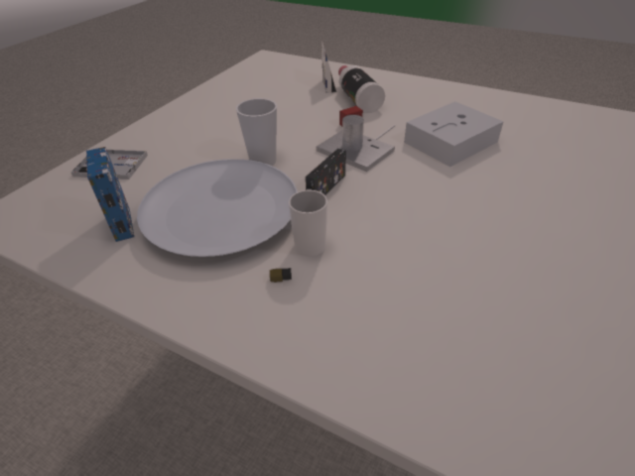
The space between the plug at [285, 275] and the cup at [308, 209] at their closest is 4 centimeters.
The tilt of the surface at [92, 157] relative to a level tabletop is 0°.
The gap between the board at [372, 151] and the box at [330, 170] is 3 centimeters.
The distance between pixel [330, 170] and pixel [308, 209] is 12 centimeters.
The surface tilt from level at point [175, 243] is 21°.
